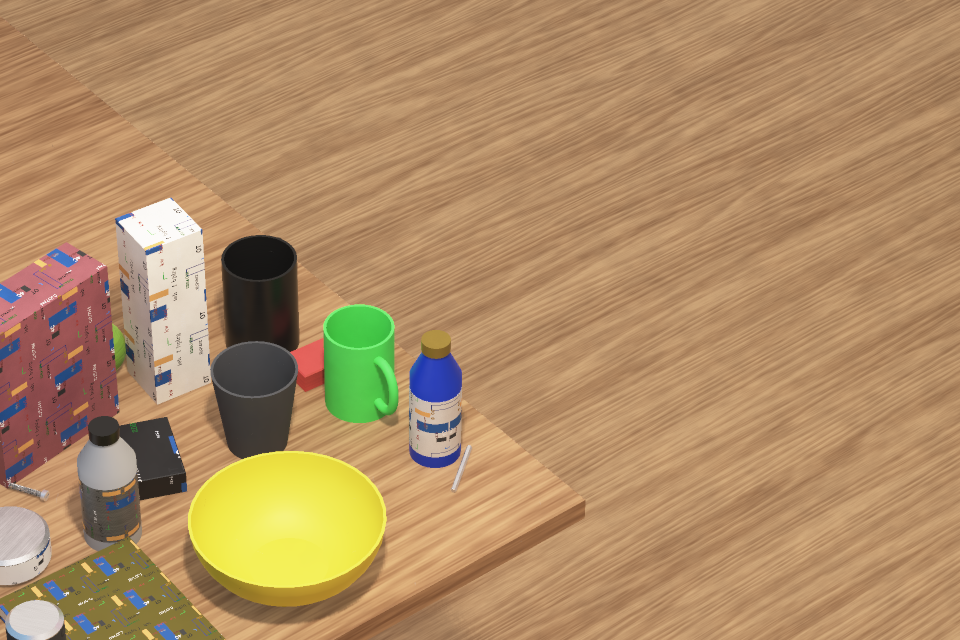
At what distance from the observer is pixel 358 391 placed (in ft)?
9.71

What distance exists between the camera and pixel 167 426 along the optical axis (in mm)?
2936

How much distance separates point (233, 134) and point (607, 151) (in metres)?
0.63

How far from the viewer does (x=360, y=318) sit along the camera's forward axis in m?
2.99

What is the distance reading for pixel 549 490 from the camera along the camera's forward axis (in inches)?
114.61

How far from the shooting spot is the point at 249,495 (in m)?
2.85

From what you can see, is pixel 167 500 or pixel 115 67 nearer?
pixel 167 500

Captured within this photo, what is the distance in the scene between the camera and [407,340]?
4.36 meters

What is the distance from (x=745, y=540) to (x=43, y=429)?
1411 mm

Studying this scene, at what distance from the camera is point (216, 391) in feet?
9.48

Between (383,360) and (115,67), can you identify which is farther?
(115,67)

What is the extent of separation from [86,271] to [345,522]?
36.4 cm

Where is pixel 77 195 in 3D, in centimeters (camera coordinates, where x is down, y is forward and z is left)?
(-14.4, 328.5, 46.7)

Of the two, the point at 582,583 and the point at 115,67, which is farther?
the point at 115,67

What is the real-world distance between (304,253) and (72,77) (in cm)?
109.1

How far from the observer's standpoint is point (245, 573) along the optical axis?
280.3cm

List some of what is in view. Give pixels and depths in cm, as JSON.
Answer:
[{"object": "bottle", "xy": [108, 486], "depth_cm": 277.1}, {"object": "bowl", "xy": [287, 527], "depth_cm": 285.2}]

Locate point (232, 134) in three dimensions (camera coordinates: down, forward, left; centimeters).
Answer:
(-31.2, 476.8, 41.7)
